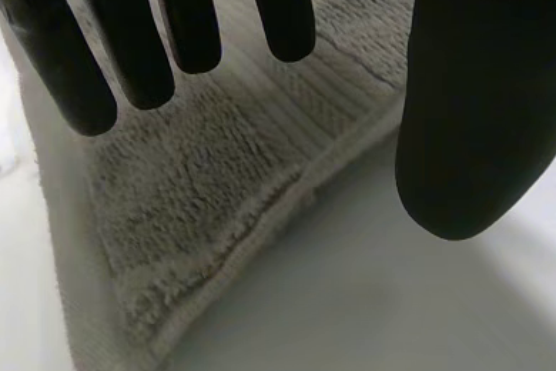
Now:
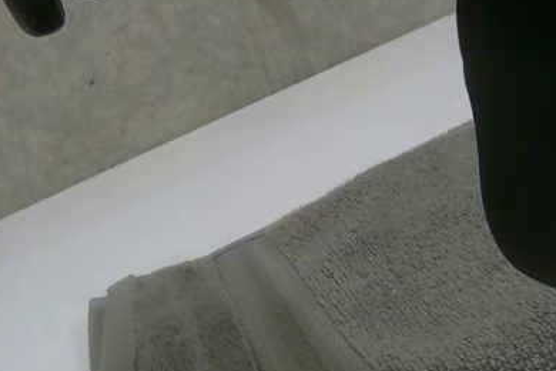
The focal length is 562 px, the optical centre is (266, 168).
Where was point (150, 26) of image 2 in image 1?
out of view
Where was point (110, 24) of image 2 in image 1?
out of view
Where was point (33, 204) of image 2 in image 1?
out of view
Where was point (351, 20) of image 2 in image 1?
out of view
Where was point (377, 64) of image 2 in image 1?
out of view
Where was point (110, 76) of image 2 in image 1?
out of view
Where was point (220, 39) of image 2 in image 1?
out of view
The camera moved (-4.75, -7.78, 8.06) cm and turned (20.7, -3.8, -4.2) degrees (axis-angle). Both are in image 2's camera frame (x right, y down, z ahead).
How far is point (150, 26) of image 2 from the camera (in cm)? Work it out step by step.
Match in image 1: out of view, so can't triangulate
Depth by eye ≈ 64.3 cm
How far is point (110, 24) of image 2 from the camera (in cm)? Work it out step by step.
Match in image 1: out of view, so can't triangulate
Depth by eye ≈ 62.8 cm
